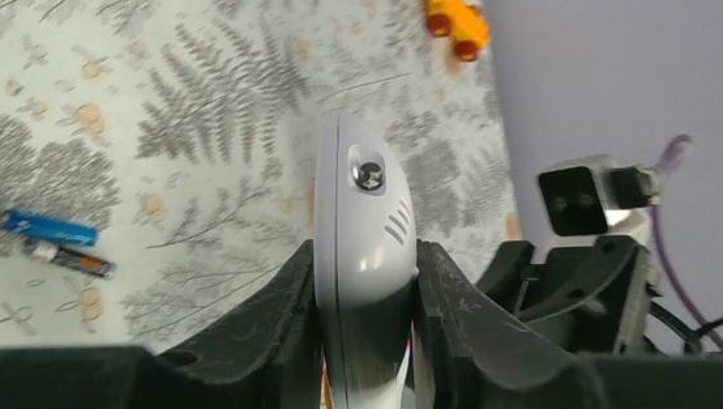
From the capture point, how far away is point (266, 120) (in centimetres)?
40.5

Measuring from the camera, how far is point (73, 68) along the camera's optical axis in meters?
0.30

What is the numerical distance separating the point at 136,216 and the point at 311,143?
158 millimetres

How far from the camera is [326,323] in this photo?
118 millimetres

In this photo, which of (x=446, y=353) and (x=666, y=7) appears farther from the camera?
(x=666, y=7)

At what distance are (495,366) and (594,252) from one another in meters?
0.22

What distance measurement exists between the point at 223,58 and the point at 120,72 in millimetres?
77

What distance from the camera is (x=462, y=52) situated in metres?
0.64

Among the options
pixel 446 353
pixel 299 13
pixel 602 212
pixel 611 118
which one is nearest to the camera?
pixel 446 353

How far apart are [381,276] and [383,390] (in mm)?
36

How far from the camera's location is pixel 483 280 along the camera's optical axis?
0.31 meters

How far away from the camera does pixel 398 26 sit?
1.809 ft

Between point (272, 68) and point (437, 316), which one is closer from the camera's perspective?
point (437, 316)

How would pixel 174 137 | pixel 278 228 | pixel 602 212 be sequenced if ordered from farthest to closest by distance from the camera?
pixel 278 228 → pixel 174 137 → pixel 602 212

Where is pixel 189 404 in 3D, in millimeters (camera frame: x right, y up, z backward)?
(-13, -16, -45)

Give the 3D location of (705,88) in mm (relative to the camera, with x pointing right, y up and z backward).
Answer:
(392, 132, -613)

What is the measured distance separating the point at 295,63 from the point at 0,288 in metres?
0.25

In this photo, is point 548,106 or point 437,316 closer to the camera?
point 437,316

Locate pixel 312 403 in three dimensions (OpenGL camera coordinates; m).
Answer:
(-0.009, -0.036, -0.105)

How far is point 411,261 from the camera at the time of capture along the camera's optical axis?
0.12 m

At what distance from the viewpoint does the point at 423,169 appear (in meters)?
0.57

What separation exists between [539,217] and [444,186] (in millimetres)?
223

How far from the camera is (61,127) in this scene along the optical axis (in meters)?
0.29
